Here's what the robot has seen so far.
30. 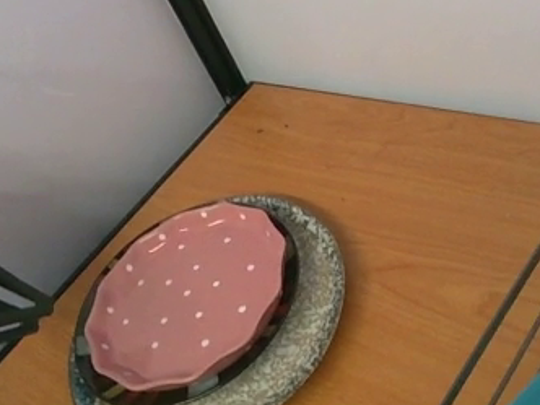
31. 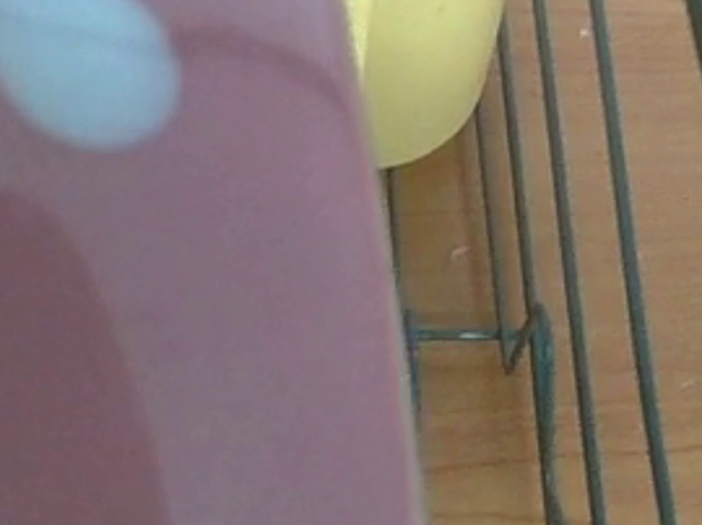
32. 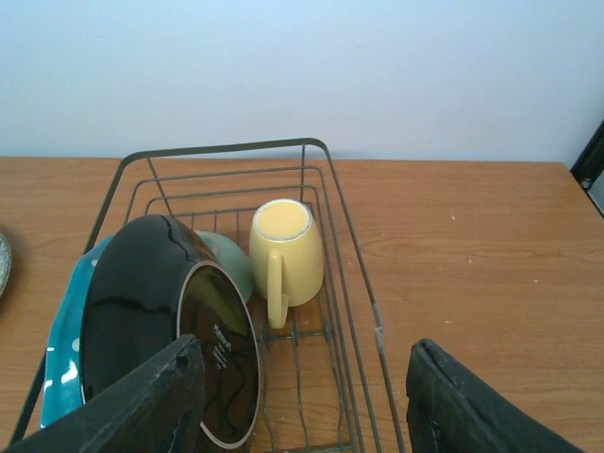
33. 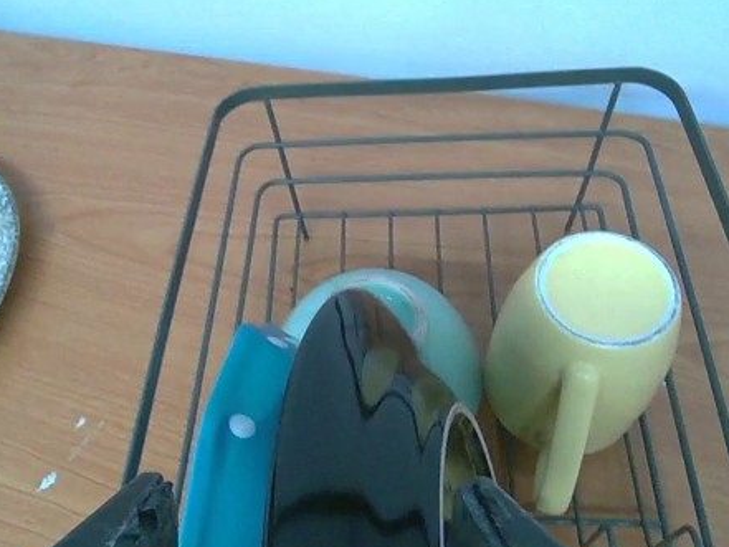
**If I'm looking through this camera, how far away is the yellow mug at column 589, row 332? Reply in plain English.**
About 0.264 m.

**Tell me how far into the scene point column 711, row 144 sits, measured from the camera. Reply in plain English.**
Roughly 0.475 m.

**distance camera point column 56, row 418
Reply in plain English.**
Point column 56, row 418 sits about 0.383 m away.

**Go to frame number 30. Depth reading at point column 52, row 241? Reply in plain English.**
0.766 m or so.

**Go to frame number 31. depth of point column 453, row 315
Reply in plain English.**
0.336 m from the camera.

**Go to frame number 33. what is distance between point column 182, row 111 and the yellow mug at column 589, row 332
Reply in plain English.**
Best guess: 0.399 m.

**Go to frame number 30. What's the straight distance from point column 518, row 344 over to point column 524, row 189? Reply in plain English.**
Close to 0.153 m.

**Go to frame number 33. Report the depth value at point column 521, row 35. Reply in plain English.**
Looks like 0.480 m.

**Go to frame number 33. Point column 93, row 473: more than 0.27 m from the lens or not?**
Yes

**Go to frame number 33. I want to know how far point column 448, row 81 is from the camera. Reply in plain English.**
The camera is 0.373 m from point column 448, row 81.

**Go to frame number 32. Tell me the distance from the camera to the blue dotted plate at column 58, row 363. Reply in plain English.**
Approximately 0.195 m.

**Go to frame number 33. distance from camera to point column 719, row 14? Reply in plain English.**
0.429 m from the camera.

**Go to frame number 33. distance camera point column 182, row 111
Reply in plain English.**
It's 0.537 m away.

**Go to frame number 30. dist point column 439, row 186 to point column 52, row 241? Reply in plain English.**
It comes to 0.458 m.

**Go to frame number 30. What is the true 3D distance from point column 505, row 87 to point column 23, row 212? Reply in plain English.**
Roughly 0.533 m in a straight line.

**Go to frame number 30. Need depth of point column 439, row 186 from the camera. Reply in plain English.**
Maybe 0.587 m.

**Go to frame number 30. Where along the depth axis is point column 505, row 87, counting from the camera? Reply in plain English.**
About 0.601 m.

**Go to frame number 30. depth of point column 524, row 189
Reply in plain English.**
Depth: 0.546 m.

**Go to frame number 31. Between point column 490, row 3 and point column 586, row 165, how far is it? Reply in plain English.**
My estimate is 0.088 m.

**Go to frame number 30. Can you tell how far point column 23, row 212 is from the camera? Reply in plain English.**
About 0.732 m from the camera.

